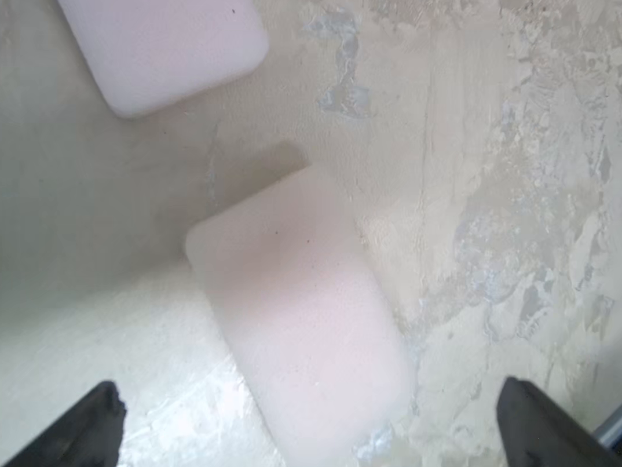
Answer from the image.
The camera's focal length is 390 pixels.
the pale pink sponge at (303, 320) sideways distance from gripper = Left by 0.6 centimetres.
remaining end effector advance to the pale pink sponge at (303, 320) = 5.9 centimetres.
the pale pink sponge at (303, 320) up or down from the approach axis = Down.
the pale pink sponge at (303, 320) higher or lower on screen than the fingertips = Higher.
